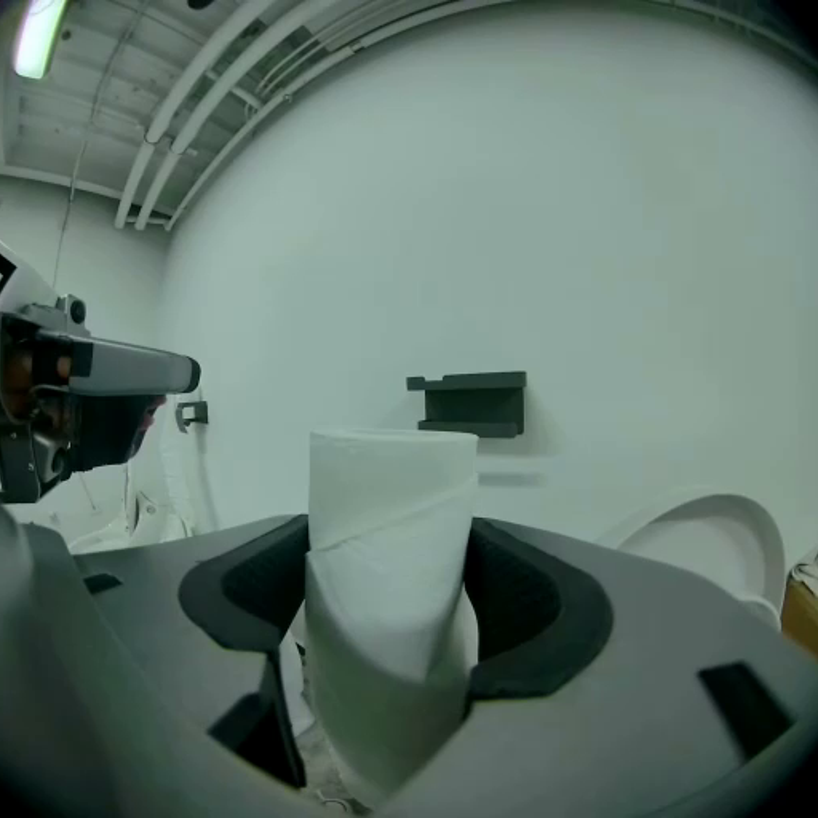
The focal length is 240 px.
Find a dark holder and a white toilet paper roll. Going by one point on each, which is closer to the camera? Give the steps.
Dark holder: pixel (472, 403), depth ≈ 38.8 cm
White toilet paper roll: pixel (390, 585), depth ≈ 6.7 cm
Comparison: 6.7 < 38.8
Closer: white toilet paper roll
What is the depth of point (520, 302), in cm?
36.2
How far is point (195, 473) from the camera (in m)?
1.068
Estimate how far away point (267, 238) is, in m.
0.679
